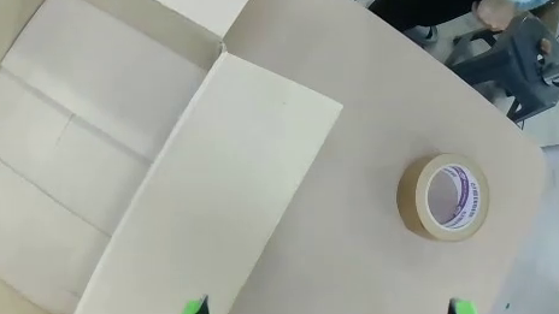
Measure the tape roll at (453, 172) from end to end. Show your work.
Actual size ≈ 10.3 cm
Edge pixels: (442, 154), (442, 240)
Size in pixels = 240 − 154 = 86 px
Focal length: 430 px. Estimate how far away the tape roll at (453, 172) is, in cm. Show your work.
Distance from the camera = focal length × actual size ÷ size in pixels = 430 × 10.3 ÷ 86 = 51.5 cm
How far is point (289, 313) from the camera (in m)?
0.50
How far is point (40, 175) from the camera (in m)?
0.43
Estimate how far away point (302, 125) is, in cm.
37.4
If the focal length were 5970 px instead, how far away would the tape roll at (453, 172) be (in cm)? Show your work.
Distance from the camera = focal length × actual size ÷ size in pixels = 5970 × 10.3 ÷ 86 = 715.0 cm
